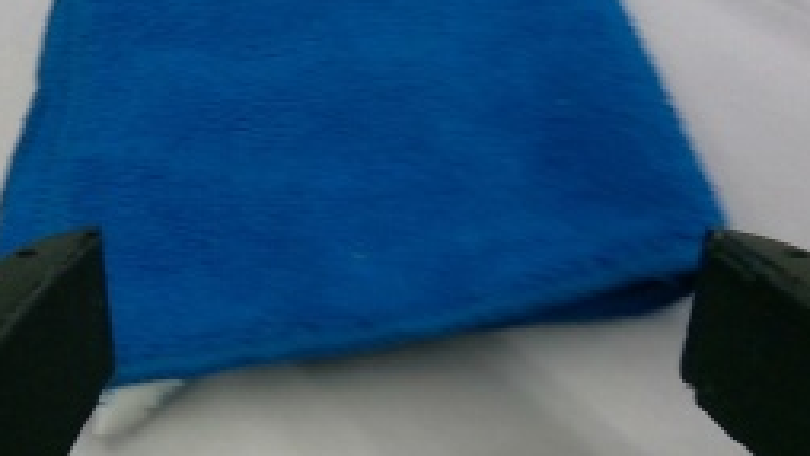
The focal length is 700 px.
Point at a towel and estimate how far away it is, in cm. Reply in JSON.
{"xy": [355, 129], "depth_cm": 16.4}
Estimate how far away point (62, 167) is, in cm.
16.9
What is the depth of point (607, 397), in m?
0.14
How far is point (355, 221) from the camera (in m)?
0.15
